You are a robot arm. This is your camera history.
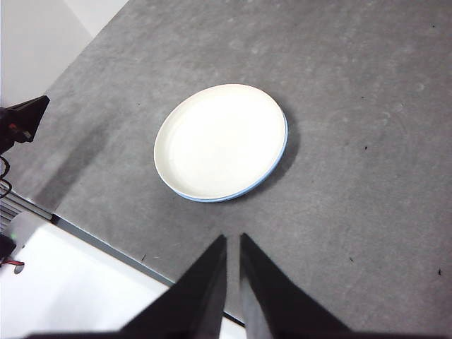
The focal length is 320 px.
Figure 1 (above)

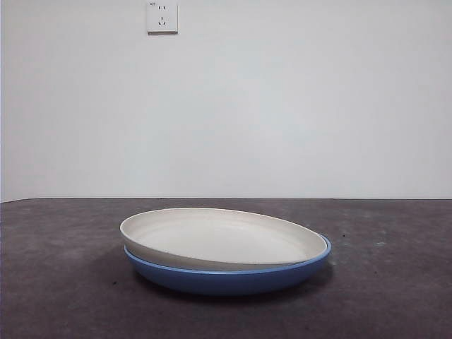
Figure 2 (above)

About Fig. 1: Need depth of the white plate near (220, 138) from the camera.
49.8 cm
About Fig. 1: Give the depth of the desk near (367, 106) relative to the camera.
44.6 cm
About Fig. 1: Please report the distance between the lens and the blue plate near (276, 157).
41.7 cm
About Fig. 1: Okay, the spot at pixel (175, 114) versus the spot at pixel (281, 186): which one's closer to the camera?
the spot at pixel (281, 186)
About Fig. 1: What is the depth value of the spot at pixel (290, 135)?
46.5 cm
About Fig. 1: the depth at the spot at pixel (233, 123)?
50.3 cm
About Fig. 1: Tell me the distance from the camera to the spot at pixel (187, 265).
41.0 cm
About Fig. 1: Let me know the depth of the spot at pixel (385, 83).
45.7 cm
